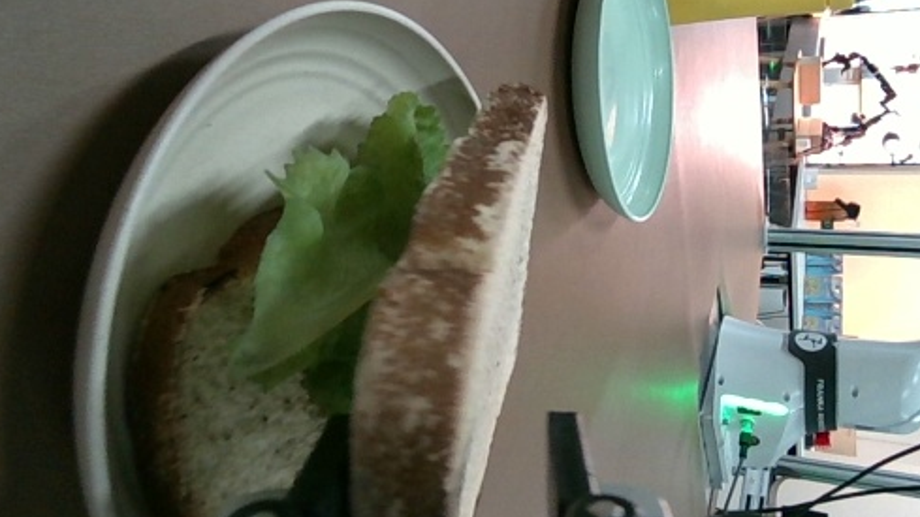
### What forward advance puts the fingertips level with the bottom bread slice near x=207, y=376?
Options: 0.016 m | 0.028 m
0.016 m

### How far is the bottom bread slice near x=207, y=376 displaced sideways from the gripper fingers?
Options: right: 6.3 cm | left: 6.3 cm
left: 6.3 cm

